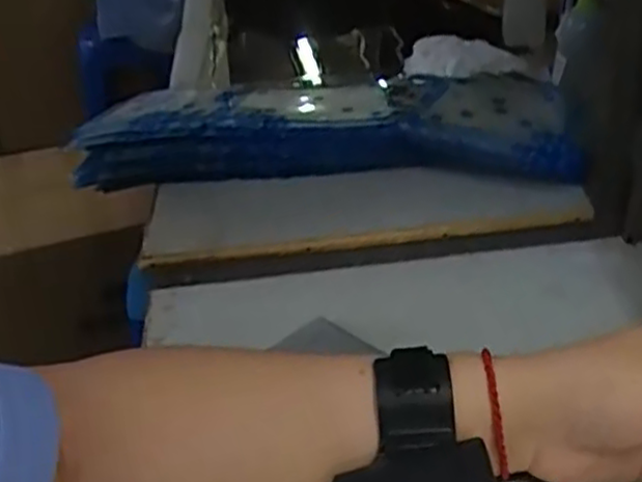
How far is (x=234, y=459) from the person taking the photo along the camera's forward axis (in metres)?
0.35

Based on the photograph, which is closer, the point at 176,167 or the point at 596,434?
the point at 596,434

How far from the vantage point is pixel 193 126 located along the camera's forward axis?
26.42 inches

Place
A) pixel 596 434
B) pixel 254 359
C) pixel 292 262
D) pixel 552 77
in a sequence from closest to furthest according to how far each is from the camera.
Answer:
pixel 596 434, pixel 254 359, pixel 292 262, pixel 552 77

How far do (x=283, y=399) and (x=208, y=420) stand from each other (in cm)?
3.6

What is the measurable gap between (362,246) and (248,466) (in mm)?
281

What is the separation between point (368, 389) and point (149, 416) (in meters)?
0.10

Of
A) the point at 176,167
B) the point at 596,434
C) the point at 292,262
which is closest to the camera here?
the point at 596,434

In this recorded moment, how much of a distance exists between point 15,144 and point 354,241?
1863mm

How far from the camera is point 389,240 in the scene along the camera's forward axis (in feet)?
1.98

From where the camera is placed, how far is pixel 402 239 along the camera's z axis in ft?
1.99

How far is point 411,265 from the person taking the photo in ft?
1.87

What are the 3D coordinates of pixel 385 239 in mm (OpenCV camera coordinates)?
(53, -1, 604)

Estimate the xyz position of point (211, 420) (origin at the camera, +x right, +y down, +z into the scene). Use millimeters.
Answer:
(-51, 84, 351)

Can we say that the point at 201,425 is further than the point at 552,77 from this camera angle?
No

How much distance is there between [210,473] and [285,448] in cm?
3.8

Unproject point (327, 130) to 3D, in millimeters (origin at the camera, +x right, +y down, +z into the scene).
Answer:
(6, -101, 680)

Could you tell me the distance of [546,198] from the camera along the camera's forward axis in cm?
65.5

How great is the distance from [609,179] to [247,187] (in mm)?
320

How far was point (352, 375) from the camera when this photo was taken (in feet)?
1.17

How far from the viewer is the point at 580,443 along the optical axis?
34.1 centimetres

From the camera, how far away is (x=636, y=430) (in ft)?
1.08
